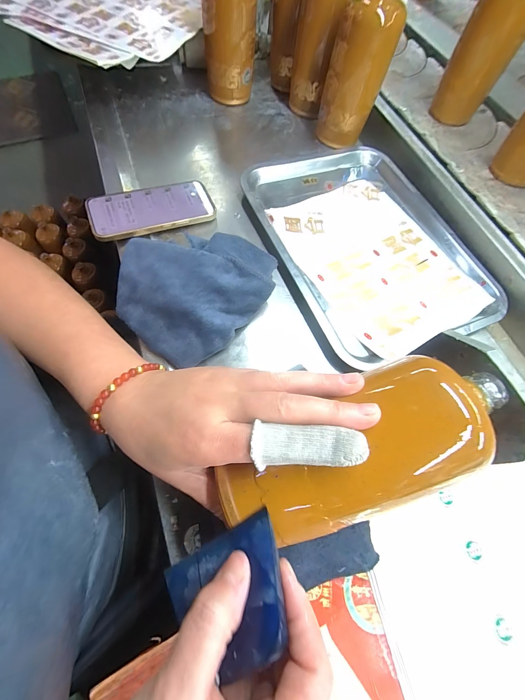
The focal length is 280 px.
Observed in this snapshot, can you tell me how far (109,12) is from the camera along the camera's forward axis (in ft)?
1.499

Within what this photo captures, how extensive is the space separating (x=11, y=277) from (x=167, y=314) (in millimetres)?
129

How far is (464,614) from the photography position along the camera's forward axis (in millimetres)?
235

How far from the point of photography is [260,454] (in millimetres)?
152

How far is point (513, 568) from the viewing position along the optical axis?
0.823 feet

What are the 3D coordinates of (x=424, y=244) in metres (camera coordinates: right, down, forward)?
(0.241, -0.158, 0.422)

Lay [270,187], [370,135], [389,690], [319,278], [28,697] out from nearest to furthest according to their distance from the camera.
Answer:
[28,697] < [389,690] < [319,278] < [270,187] < [370,135]

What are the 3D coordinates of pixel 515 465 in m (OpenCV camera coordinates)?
(0.259, 0.118, 0.290)

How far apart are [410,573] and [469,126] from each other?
0.706m

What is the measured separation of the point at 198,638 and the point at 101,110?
67.0 centimetres

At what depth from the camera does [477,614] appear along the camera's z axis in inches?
9.25

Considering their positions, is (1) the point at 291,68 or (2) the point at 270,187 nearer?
(2) the point at 270,187

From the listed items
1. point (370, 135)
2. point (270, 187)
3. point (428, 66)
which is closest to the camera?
point (270, 187)

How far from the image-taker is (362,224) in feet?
1.392

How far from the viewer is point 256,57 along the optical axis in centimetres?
62.4

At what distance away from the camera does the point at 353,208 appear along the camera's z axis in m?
0.439

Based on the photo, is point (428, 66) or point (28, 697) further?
point (428, 66)

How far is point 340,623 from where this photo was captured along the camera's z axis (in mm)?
227

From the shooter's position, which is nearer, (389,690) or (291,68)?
(389,690)

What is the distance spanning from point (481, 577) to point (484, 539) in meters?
0.031

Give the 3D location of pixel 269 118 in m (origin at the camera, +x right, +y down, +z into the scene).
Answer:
(0.012, -0.430, 0.528)

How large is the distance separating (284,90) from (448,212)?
0.405m

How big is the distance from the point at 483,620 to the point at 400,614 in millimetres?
69
